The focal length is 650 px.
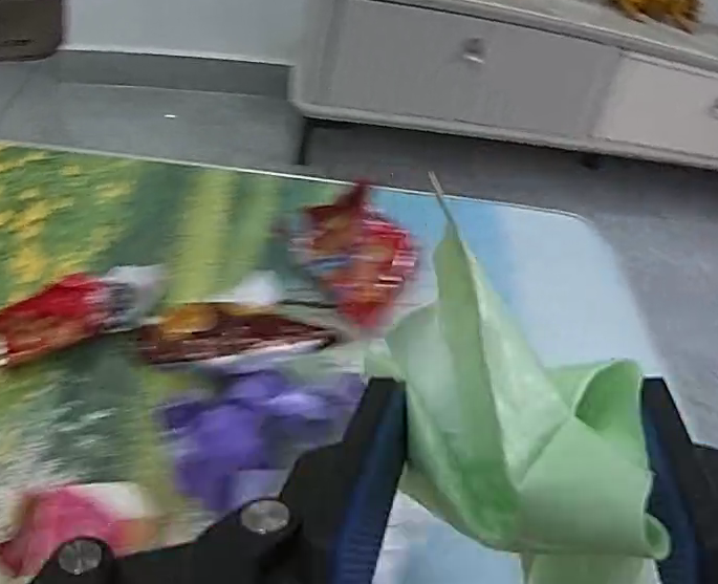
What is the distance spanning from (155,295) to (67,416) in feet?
0.30

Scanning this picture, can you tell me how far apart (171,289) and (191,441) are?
5.29 inches

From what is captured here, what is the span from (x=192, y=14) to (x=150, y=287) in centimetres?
124.8

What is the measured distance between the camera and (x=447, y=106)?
126.5cm

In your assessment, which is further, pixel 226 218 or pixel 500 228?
pixel 500 228

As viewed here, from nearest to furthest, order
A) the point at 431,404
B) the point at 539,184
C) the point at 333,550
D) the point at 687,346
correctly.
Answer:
1. the point at 333,550
2. the point at 431,404
3. the point at 687,346
4. the point at 539,184

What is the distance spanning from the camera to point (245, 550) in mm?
76

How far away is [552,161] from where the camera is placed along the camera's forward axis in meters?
1.52

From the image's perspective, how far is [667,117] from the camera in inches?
52.01

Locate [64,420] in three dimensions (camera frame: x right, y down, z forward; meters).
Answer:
(-0.148, 0.065, 0.292)

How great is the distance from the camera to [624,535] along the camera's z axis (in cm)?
8.7

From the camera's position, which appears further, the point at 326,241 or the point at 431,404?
the point at 326,241

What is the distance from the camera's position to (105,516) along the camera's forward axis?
0.23m

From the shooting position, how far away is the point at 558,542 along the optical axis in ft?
0.31

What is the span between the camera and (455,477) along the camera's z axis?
0.10 meters

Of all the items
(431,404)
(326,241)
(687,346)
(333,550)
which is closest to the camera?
(333,550)

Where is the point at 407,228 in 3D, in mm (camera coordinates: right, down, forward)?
(33, -44, 442)

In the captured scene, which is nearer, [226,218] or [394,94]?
[226,218]

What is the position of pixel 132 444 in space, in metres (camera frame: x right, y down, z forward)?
(-0.111, 0.073, 0.290)

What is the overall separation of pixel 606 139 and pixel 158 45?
1.10m

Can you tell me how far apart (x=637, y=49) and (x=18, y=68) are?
1547 mm

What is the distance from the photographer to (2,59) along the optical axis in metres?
1.50

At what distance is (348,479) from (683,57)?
56.22 inches
